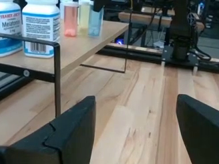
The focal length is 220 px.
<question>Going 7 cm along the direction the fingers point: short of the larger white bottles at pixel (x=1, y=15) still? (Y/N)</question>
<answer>Y</answer>
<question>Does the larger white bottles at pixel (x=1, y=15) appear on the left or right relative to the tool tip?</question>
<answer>left</answer>
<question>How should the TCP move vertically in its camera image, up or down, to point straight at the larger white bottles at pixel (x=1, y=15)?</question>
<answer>up</answer>
